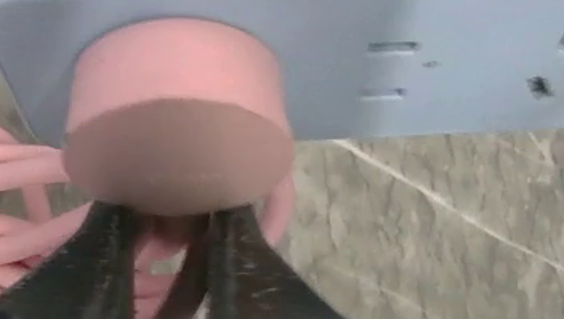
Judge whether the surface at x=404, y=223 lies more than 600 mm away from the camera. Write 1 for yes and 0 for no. 0
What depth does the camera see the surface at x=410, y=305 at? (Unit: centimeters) I'd say 26.7 cm.
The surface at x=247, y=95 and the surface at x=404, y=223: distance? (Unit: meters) Best guess: 0.182 m.
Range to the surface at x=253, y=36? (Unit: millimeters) It's roughly 106 mm from the lens.
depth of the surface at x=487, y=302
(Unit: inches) Approximately 10.7 in.
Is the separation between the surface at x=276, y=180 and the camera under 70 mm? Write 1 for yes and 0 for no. 0
